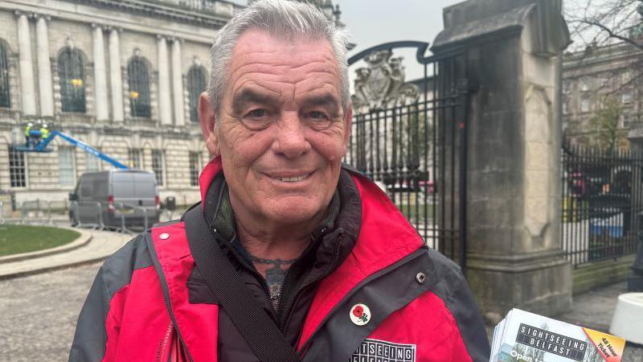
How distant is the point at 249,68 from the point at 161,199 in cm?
3633

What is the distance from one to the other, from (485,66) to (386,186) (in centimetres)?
211

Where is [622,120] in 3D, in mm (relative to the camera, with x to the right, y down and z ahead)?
(21601, -4355, 32375)

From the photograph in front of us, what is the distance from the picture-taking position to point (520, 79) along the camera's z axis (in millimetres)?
4742

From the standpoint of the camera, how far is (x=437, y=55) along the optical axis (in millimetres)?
5332

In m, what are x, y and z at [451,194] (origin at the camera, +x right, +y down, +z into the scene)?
(1.53, 0.16, 5.33)

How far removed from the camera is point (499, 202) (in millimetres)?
4918

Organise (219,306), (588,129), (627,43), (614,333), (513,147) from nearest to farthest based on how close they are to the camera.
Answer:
(219,306), (614,333), (513,147), (627,43), (588,129)

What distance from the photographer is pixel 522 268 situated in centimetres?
482

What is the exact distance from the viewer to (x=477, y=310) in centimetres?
164

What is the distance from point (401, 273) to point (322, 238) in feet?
0.97

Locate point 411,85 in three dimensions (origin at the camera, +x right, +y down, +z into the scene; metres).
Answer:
(1.19, -1.27, 6.01)

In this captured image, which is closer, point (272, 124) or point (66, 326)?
point (272, 124)

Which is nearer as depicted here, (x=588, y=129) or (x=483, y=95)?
(x=483, y=95)

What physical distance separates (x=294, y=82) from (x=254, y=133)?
0.72 feet

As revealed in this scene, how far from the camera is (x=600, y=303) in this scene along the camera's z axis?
19.6ft

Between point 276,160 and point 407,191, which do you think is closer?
point 276,160

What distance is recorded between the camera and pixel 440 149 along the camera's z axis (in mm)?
5582

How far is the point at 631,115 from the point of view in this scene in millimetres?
17750

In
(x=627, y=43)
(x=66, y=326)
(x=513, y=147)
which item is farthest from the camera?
(x=627, y=43)

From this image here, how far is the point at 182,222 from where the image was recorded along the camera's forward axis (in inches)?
69.8

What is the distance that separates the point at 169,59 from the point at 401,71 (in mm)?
34702

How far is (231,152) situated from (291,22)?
1.59ft
